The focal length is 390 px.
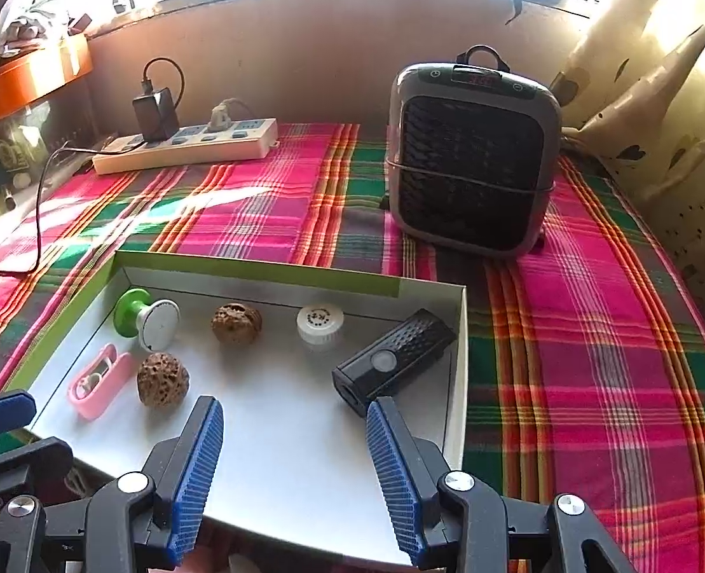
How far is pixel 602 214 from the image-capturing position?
0.349 m

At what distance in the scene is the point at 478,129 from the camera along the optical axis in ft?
0.732

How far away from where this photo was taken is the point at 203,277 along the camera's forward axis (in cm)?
24.6

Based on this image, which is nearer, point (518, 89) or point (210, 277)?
point (518, 89)

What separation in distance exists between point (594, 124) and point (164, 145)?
1.741 feet

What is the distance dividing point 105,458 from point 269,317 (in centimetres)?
13.2

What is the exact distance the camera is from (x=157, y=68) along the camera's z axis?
51.3 centimetres

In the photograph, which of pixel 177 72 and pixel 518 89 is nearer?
pixel 518 89

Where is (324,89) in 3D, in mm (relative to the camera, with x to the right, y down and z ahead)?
(-32, -287, 518)

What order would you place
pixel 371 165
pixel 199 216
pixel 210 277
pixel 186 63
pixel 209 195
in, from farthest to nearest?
pixel 186 63 > pixel 371 165 > pixel 209 195 > pixel 199 216 > pixel 210 277

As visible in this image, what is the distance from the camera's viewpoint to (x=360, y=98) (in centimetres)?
51.9

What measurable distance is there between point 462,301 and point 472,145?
0.100 m

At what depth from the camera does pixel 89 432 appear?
176 millimetres

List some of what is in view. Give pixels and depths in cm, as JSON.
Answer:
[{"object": "power strip", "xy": [186, 142], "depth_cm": 42.2}, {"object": "small heater", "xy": [473, 161], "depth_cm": 23.7}]

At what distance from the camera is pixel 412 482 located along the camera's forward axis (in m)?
0.079

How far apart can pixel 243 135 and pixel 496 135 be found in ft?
0.978

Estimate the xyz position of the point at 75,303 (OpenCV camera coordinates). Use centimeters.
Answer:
(-18.0, 0.9, 21.0)

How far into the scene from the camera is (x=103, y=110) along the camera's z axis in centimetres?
56.2
